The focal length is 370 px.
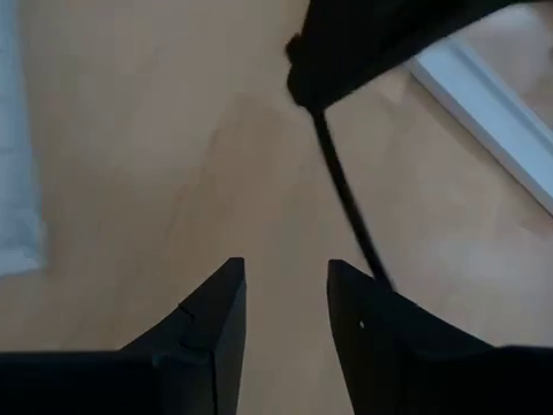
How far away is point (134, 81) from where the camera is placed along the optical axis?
16.3 centimetres

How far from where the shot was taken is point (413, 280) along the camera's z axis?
201 mm

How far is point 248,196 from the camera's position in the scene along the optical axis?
172 millimetres

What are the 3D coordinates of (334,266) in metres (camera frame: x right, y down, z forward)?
(0.015, 0.015, 0.097)

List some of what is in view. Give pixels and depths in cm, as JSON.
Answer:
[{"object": "strip", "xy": [347, 197], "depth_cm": 19.8}]

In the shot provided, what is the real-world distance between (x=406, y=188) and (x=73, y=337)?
0.181 m

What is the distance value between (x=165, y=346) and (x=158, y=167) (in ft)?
0.366

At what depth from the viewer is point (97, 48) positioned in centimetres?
15.9

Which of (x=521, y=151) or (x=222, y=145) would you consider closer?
(x=222, y=145)

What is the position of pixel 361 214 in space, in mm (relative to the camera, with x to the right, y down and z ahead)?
(43, 4, 198)

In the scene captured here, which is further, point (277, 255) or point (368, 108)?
point (368, 108)

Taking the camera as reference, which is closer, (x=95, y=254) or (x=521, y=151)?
(x=95, y=254)

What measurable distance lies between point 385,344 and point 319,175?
13.3 centimetres

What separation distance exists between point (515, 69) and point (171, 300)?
313 millimetres

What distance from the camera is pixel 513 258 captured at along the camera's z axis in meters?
0.240

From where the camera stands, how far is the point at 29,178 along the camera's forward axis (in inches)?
5.22

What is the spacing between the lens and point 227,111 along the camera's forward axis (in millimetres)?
180

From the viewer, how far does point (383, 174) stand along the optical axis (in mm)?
214
